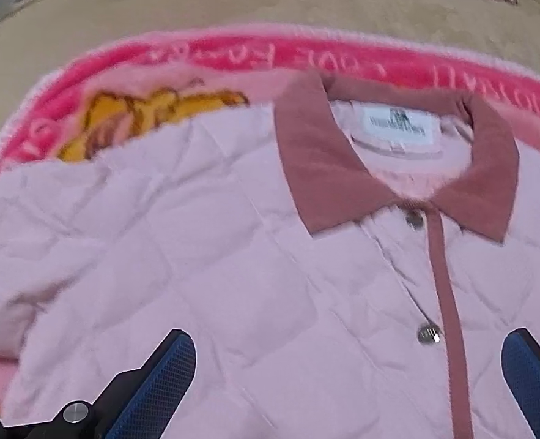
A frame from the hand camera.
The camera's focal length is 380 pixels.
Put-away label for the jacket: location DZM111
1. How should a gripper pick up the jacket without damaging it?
Pinch a fold of the fabric gently, keep clear of the metal buttons, and lift slowly.
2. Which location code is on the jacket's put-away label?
DZM111
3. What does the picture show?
A pale pink quilted jacket with a darker collar lies on a bright pink patterned blanket, with dark gripper fingertips at the lower edges.
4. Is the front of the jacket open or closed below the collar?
Closed
5. I want to know how far the pink quilted jacket at (285, 306) is from the camera.
about 23.1 cm
6. what is distance of the point at (285, 13) to the camera
about 64.8 cm
7. Estimate the camera's range to the darker pink collar at (329, 166).
about 29.6 cm
